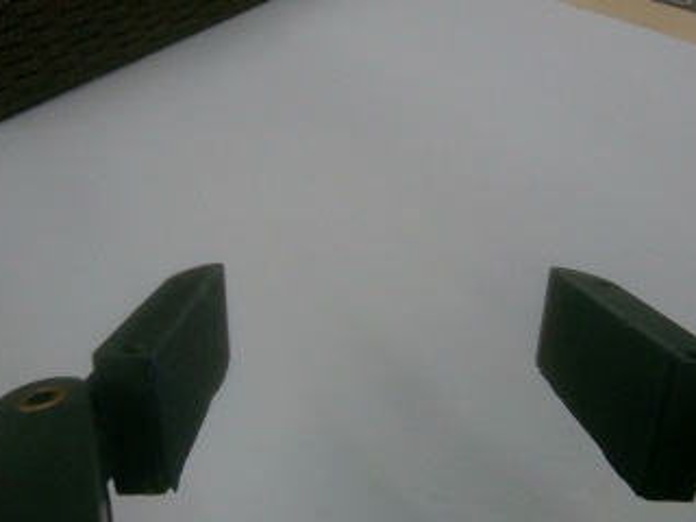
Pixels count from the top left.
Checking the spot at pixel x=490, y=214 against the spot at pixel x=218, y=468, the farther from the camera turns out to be the spot at pixel x=490, y=214.
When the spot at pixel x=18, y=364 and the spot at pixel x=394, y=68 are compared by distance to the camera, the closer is the spot at pixel x=18, y=364.
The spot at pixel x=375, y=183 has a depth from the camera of 27.9 centimetres.
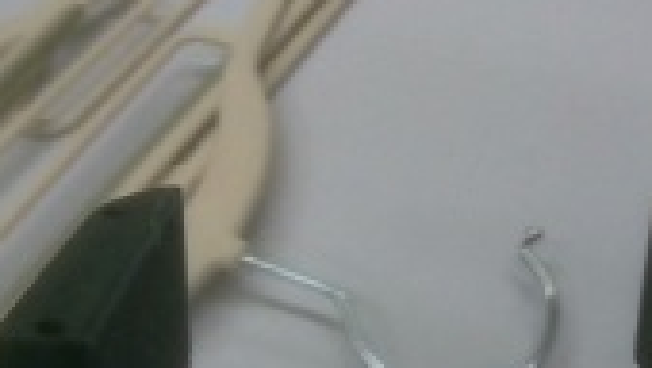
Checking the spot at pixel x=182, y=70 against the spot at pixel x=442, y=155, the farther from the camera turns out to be the spot at pixel x=182, y=70.
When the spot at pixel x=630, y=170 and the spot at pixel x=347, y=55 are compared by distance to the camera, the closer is the spot at pixel x=630, y=170.
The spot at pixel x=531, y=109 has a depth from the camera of 23.9 centimetres.
